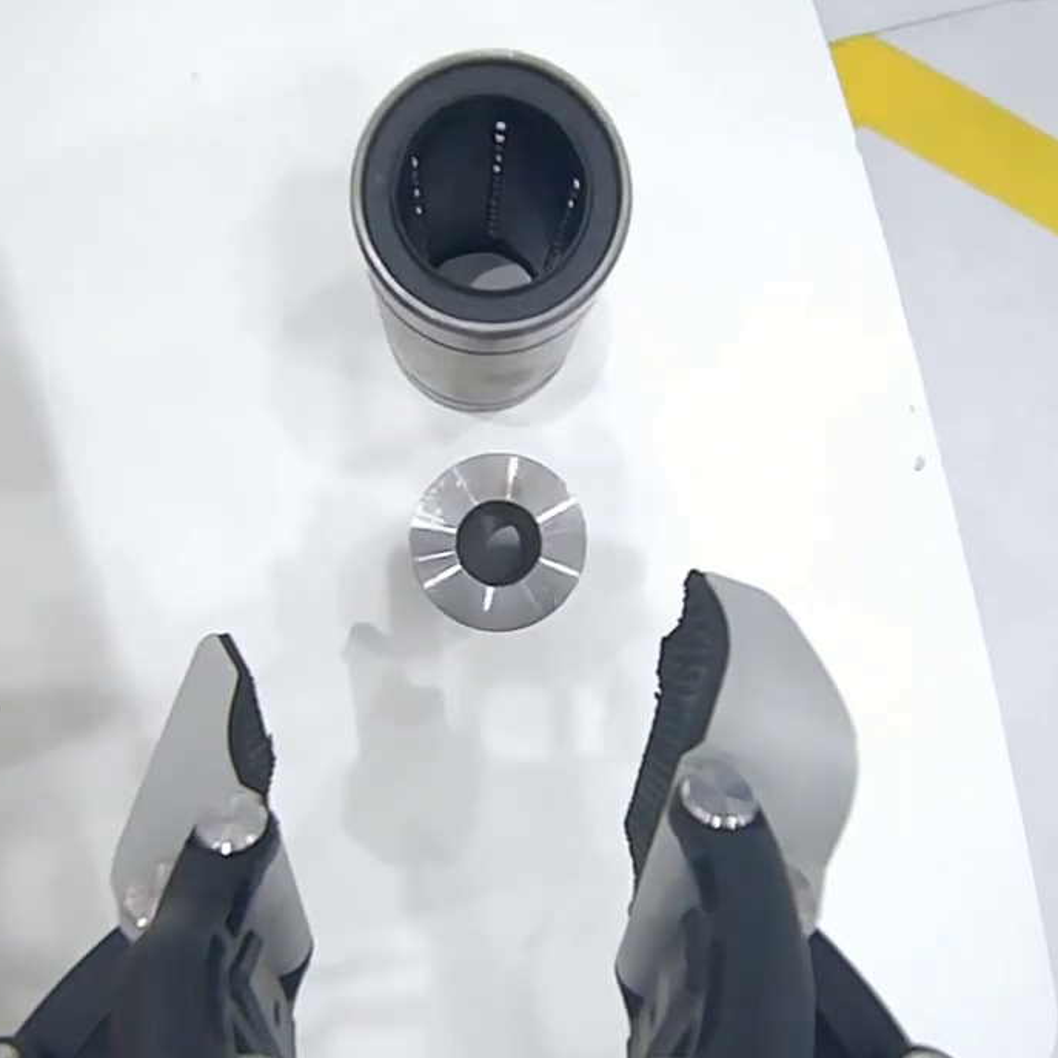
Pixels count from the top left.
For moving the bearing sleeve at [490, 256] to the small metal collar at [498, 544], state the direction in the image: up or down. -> Down.
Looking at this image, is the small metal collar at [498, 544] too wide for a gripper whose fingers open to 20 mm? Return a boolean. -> True
